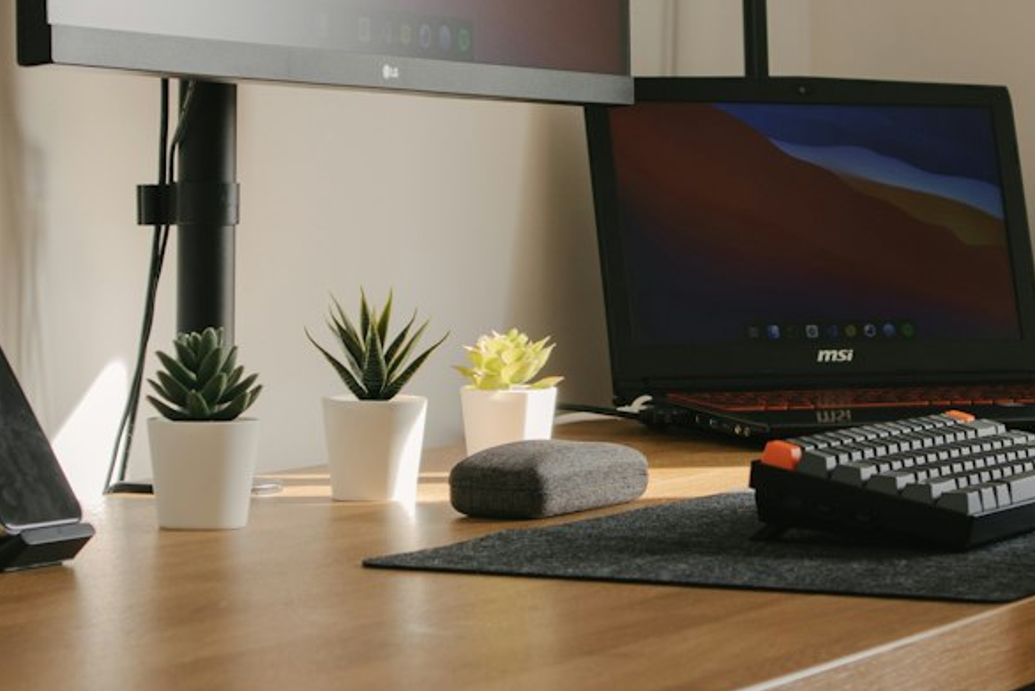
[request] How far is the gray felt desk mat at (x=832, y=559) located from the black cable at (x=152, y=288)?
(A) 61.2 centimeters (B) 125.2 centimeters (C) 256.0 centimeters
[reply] (A)
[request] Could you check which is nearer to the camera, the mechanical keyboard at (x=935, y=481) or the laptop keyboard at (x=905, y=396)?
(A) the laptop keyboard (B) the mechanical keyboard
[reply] (B)
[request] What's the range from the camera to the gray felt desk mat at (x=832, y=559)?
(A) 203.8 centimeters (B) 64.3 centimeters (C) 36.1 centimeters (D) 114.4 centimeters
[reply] (A)
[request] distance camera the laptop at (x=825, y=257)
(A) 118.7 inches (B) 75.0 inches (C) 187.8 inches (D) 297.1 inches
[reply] (A)
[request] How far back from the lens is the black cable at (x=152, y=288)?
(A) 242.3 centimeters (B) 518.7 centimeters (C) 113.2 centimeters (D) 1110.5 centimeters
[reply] (A)
